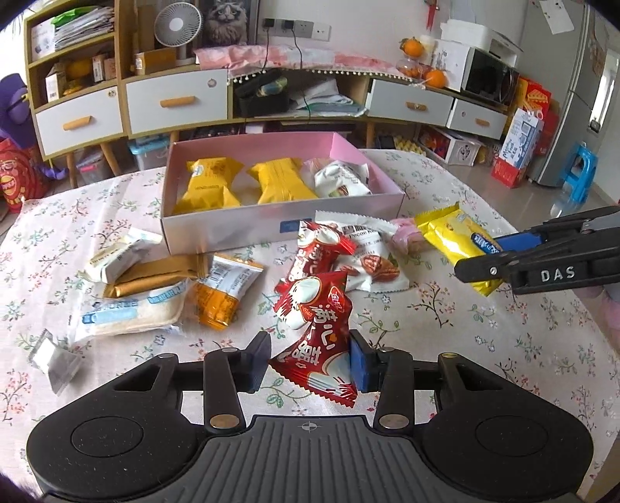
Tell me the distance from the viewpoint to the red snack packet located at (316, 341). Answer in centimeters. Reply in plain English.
The range from the camera to the red snack packet located at (316, 341) is 13 centimeters.
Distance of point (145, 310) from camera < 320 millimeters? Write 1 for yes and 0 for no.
1
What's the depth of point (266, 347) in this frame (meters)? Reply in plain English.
The depth of point (266, 347) is 0.13 meters.
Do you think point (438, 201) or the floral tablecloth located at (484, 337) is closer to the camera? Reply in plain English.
In the depth comparison of point (438, 201) and the floral tablecloth located at (484, 337), the closer one is the floral tablecloth located at (484, 337).
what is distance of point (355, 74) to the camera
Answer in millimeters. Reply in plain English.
In this image, the depth of point (355, 74) is roughly 938 millimeters.
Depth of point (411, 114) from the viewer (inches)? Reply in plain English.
The distance between the lens and point (411, 114) is 44 inches.
